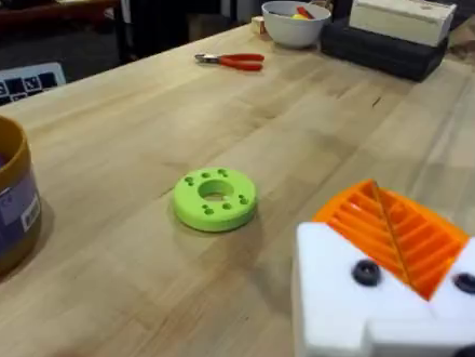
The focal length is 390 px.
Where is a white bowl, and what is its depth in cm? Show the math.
Position in the image: (295, 23)
Edge pixels: (265, 22), (322, 26)
Size in pixels = sqrt((322 - 265)**2 + (26 - 22)**2) = 57 px
True size ~ 12.3 cm
Depth = focal length * true size / size in pixels = 390 * 12.3 / 57 = 84.2 cm
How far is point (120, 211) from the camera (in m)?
0.410
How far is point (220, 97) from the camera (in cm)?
64.4
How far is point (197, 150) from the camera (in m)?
0.512
